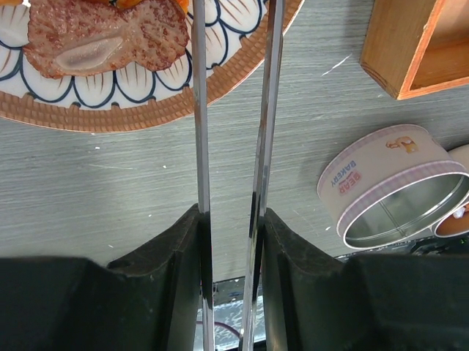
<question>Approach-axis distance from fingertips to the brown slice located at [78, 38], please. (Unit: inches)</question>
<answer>2.1 inches</answer>
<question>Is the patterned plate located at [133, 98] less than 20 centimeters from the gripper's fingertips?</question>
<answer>yes</answer>
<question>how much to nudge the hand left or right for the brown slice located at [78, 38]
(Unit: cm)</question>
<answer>left: 7.2 centimeters</answer>
